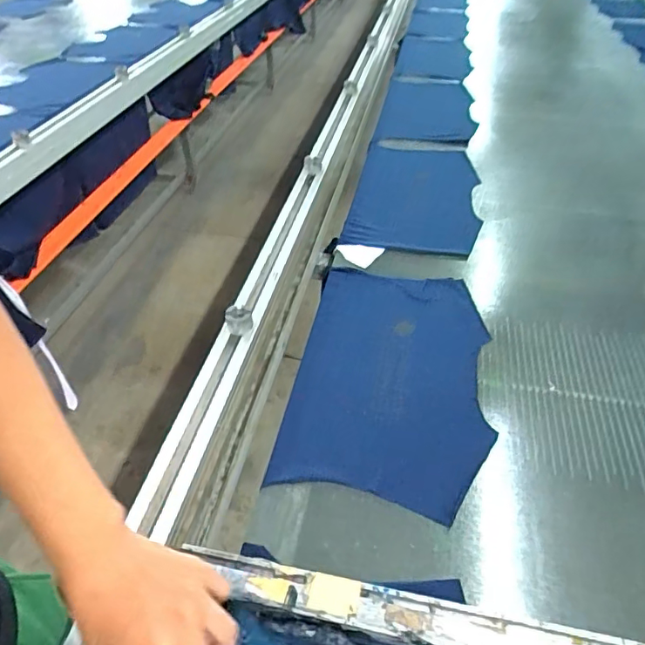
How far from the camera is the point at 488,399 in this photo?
686mm

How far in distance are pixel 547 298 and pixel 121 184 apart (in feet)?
5.44

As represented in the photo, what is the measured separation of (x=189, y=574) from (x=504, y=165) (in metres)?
1.11

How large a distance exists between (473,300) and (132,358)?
164.8 centimetres

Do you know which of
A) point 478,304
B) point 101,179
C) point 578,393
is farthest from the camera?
point 101,179

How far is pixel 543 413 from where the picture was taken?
0.67 metres

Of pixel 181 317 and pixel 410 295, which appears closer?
pixel 410 295

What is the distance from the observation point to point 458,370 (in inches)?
28.54

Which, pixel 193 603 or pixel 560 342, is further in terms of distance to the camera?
pixel 560 342

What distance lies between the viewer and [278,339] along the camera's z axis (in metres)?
0.77

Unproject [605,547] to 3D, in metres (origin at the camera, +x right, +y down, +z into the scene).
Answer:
(0.299, 0.238, 0.534)

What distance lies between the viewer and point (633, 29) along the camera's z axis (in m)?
1.94

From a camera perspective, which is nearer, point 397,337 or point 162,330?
point 397,337

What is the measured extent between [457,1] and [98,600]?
278.8 cm

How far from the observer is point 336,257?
0.95 meters

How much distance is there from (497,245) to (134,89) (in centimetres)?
148.6

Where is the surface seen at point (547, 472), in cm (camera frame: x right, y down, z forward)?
(26.9, 18.0, 60.5)

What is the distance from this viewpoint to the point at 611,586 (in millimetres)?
501

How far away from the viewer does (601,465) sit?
60.9 cm

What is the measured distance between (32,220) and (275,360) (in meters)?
1.18

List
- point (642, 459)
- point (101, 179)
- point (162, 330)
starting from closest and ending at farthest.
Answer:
point (642, 459) → point (101, 179) → point (162, 330)

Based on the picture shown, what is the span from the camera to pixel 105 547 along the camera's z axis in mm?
366

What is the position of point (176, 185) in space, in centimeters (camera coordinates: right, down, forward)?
(-76.6, -72.0, 265.5)
